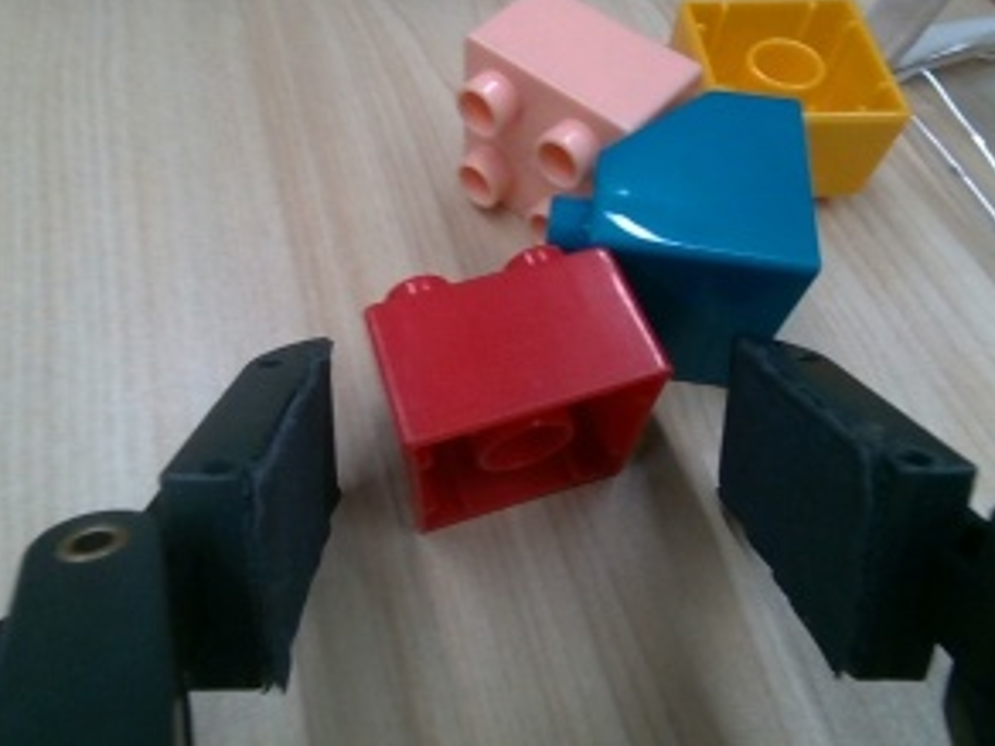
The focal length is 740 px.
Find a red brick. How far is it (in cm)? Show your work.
Pixel: (523, 379)
Opposite edges: (392, 411), (660, 344)
Span in the image = √((660 − 392)² + (411 − 344)²) = 276 px
Actual span ≈ 3.2 cm
Depth = focal length × actual span ÷ span in the image = 740 × 3.2 ÷ 276 = 8.6 cm
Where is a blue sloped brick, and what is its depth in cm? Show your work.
Pixel: (700, 236)
Opposite edges: (634, 132), (796, 303)
Span in the image = √((796 − 634)² + (303 − 132)²) = 236 px
Actual span ≈ 3.2 cm
Depth = focal length × actual span ÷ span in the image = 740 × 3.2 ÷ 236 = 10.0 cm
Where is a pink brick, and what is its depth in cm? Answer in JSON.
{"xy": [574, 83], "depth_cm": 10.8}
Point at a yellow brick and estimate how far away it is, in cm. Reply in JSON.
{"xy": [788, 73], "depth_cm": 12.9}
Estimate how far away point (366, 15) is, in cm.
16.5
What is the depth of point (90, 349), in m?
0.12
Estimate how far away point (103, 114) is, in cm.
14.8
